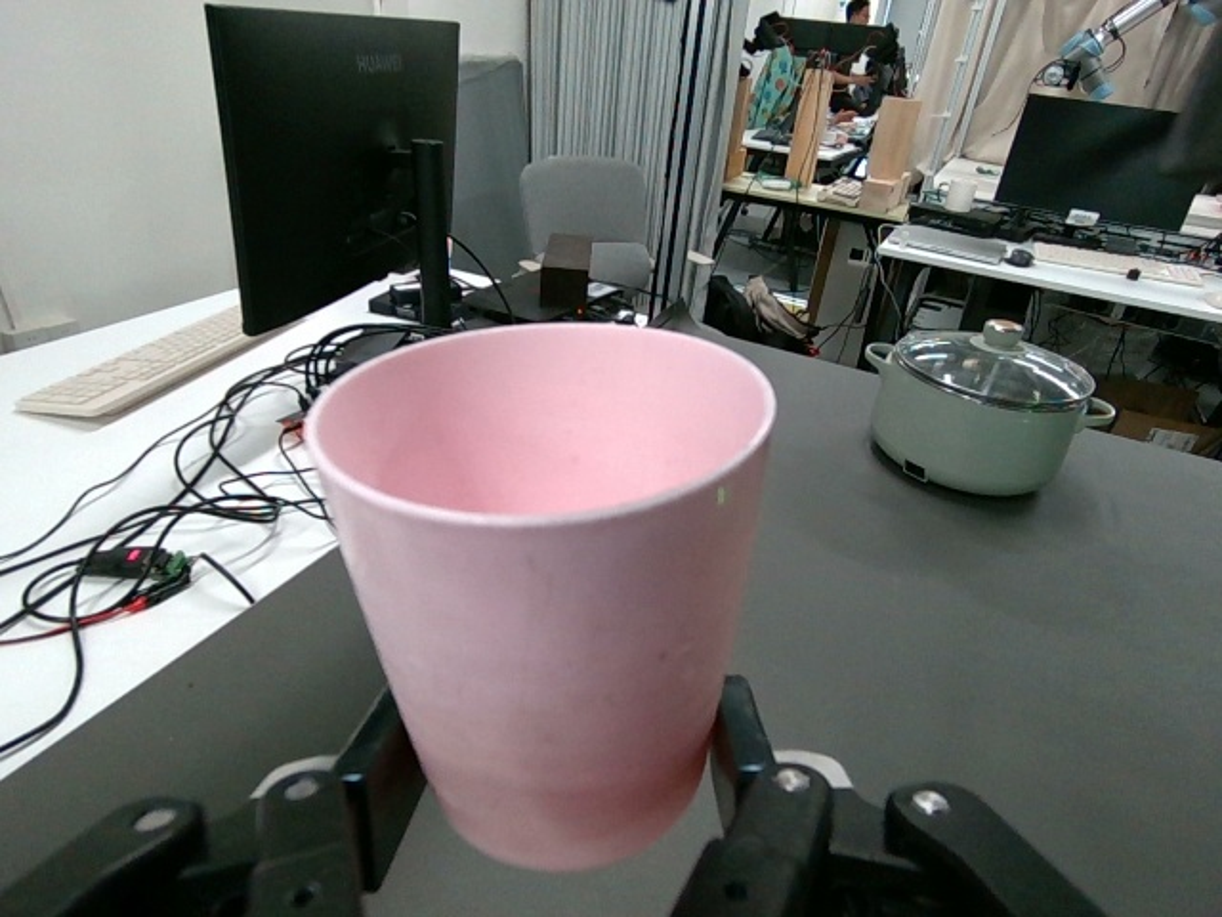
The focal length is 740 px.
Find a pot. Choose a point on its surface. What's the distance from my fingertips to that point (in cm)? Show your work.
Where the fingertips would meet: at (570, 746), depth: about 16.4 cm
Pot: at (982, 411), depth: about 85.4 cm
Forward = object depth - fingertip depth = 85.4 - 16.4 = 69.0 cm
Right of the fingertips: about 43.4 cm
Down from the fingertips: about -12.6 cm
Straight-line distance = sqrt(forward^2 + right^2 + down^2) = sqrt(69.0^2 + 43.4^2 + (-12.6)^2) = 82.5 cm
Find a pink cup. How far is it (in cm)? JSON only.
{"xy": [541, 488], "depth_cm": 15.4}
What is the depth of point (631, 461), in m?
0.151
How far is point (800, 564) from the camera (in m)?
0.777
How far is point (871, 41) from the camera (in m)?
2.420
